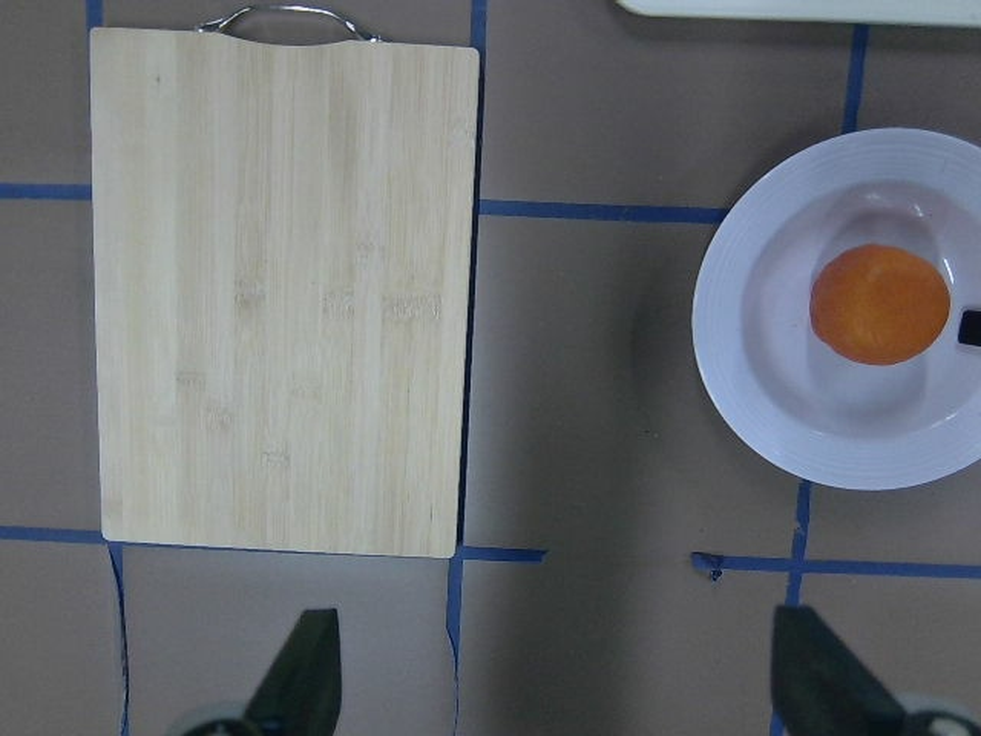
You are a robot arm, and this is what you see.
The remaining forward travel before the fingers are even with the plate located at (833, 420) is 31.1cm.
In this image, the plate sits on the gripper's right.
